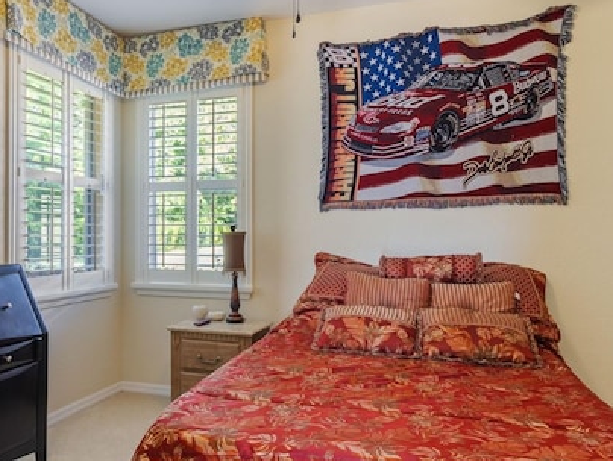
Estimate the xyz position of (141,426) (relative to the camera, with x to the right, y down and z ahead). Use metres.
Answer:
(-1.06, 1.26, 3.10)

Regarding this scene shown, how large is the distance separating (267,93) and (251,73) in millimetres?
182

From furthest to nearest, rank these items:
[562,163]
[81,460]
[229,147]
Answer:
[229,147]
[562,163]
[81,460]

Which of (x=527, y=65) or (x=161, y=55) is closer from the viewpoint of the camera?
(x=527, y=65)

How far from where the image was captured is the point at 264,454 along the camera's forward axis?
1406 millimetres

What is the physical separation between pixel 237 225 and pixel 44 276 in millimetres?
1349

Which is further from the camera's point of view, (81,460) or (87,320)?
(87,320)

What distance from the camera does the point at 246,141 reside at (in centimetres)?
363

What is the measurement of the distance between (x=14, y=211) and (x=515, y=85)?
10.1ft

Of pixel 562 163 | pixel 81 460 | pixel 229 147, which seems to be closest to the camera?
pixel 81 460

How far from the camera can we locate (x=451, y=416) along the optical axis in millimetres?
1641

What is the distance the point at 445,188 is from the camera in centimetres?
324

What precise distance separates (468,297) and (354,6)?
2.07 m

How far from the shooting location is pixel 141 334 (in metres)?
3.83

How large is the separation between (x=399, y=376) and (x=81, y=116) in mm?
2823

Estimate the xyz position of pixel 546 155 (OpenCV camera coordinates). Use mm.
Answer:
(1410, -444, 3106)

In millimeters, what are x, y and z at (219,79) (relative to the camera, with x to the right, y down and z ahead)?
(-640, -1095, 3596)

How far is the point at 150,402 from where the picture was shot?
141 inches

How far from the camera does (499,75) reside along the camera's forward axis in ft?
10.4

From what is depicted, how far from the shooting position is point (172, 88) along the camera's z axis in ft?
12.2

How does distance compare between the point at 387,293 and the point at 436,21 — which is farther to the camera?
the point at 436,21

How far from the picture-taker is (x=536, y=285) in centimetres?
294

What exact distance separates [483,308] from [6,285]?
2394 mm
